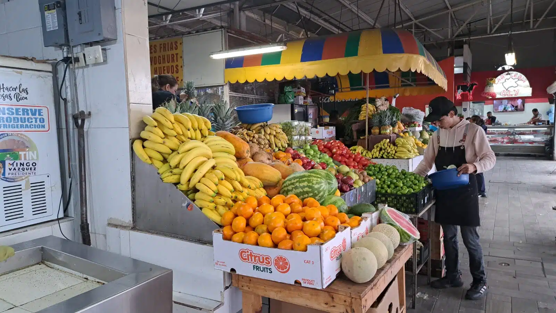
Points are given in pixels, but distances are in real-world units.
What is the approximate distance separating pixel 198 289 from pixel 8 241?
57.7 inches

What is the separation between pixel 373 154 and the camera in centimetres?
666

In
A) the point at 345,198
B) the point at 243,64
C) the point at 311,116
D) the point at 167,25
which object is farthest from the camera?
the point at 167,25

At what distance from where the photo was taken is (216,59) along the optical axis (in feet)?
25.9

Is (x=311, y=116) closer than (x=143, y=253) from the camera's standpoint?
No

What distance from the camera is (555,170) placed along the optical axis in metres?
12.0

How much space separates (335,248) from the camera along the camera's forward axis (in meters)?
1.90

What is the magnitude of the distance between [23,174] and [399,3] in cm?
673

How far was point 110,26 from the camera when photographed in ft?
8.38

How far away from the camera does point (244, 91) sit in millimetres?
8570

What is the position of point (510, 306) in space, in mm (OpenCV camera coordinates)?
(2258, 1460, 3498)

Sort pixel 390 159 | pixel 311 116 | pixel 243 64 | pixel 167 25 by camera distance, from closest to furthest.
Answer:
pixel 390 159
pixel 243 64
pixel 311 116
pixel 167 25

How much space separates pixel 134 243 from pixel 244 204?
1.05m

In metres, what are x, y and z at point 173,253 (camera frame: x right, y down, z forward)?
(-0.69, 0.65, 2.40)

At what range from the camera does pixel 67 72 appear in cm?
286

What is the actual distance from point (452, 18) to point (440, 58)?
15.1 feet

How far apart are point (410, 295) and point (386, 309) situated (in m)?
2.00

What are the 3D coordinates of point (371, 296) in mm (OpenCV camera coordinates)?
(484, 721, 1855)

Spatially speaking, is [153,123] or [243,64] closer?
[153,123]

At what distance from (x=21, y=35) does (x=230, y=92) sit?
5.10 meters

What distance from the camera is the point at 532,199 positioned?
805 centimetres

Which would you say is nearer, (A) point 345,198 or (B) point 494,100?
(A) point 345,198

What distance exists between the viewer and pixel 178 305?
2311mm
